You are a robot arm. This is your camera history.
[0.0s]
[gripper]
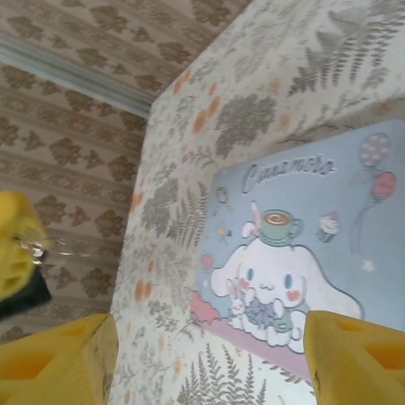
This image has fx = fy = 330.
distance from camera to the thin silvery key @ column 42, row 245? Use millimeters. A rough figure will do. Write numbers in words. one hundred seventy-seven millimetres
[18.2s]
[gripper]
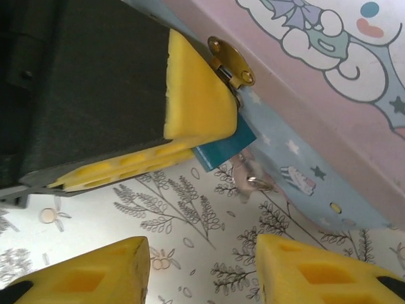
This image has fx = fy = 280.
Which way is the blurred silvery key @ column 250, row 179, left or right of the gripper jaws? right
